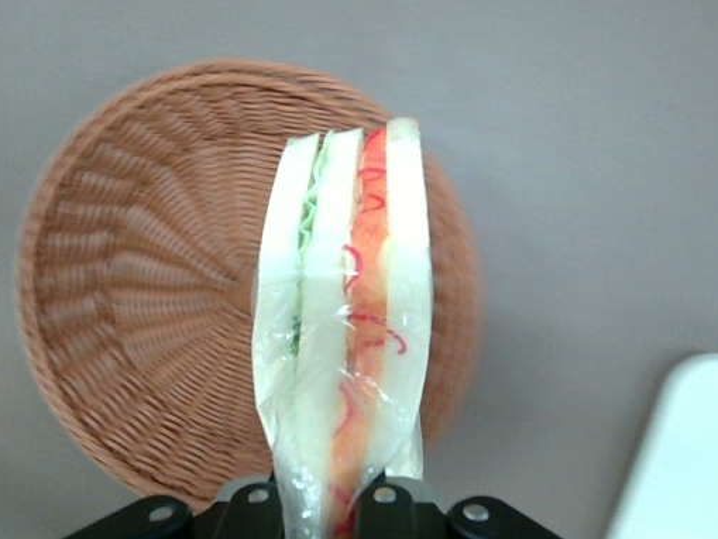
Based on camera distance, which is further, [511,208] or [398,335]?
[511,208]

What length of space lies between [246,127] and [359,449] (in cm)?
28.5

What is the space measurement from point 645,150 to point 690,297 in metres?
0.106

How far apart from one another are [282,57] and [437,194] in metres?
0.152

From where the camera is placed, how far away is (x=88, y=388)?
373 mm

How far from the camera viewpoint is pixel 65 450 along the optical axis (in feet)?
1.384

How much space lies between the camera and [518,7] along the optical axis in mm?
358

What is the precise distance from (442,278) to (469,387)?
0.326 ft

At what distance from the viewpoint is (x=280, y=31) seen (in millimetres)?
374

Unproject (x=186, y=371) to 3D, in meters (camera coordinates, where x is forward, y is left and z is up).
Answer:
(0.393, 0.122, -0.073)

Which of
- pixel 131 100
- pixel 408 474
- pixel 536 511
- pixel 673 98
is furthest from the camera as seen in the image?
pixel 536 511

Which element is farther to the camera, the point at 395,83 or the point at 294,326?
the point at 395,83

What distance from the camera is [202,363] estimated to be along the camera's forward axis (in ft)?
1.288

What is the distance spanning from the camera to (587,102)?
36.0 cm

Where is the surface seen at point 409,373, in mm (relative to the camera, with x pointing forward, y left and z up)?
(133, -12, -25)

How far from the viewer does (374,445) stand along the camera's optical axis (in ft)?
0.413

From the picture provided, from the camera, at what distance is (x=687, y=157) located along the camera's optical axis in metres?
0.358

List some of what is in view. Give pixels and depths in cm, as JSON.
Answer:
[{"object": "sandwich", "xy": [344, 340], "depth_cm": 13.6}, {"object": "basket", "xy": [136, 312], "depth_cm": 39.3}]
